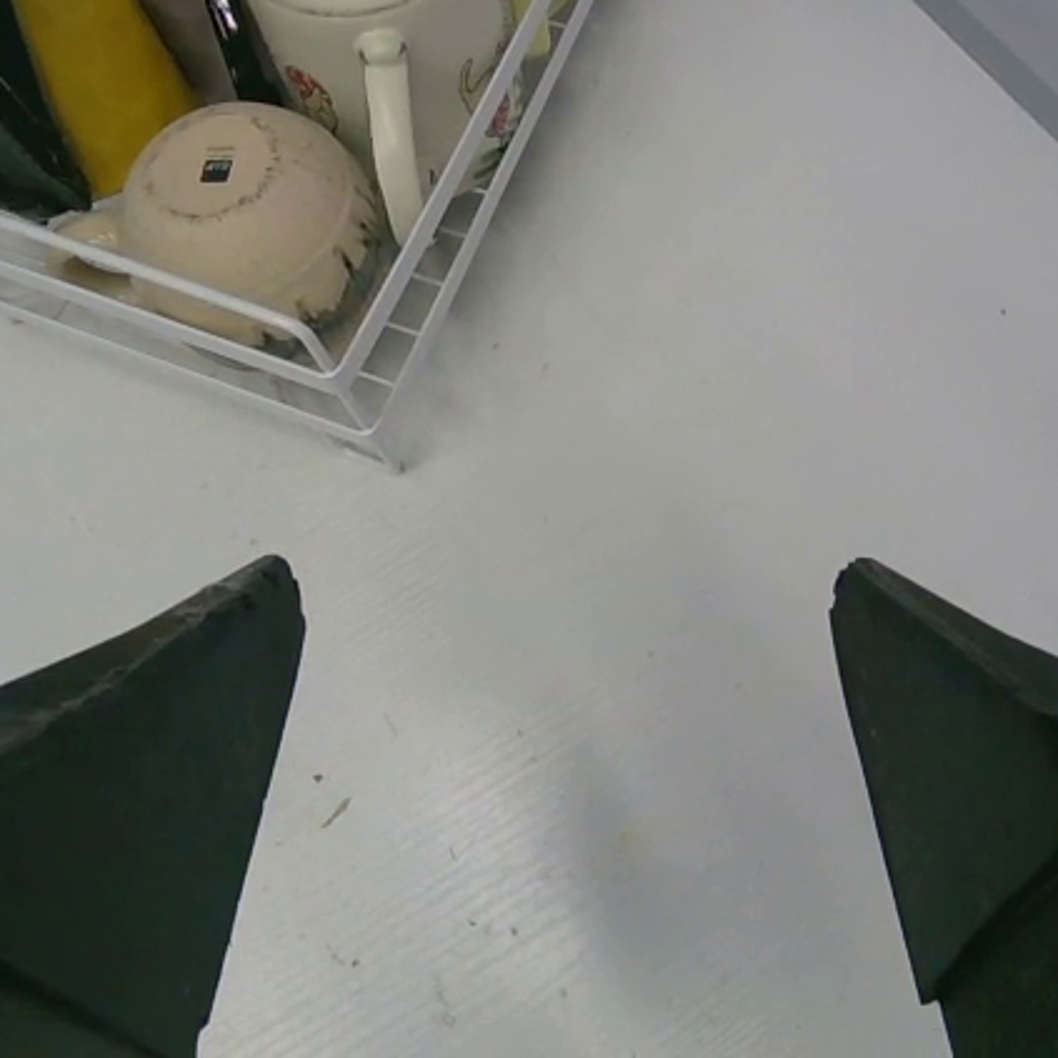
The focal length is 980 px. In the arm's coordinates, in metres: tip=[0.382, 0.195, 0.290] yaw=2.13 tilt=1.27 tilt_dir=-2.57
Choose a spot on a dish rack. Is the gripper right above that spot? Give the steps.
Dish rack: at (341, 383)
Going straight down, the gripper lands at: (603, 754)
Error right in the image ~ -0.094 m
Error up in the image ~ 0.124 m
Image right, in the arm's axes = (cos(yaw), sin(yaw)) = (cos(2.13), sin(2.13)) = (-0.531, 0.848)
Image up, in the arm's axes = (-sin(yaw), cos(yaw)) = (-0.848, -0.531)
Move = error right * image right + error up * image up = -0.094 * (-0.531, 0.848) + 0.124 * (-0.848, -0.531) = (-0.055, -0.146) m
New position = tip + move = (0.382, 0.195) + (-0.055, -0.146) = (0.327, 0.049) m
Distance to move = sqrt((-0.055)**2 + (-0.146)**2) = 0.156 m
Lined up (within 0.02 m)? 0.156 >= 0.02, so no
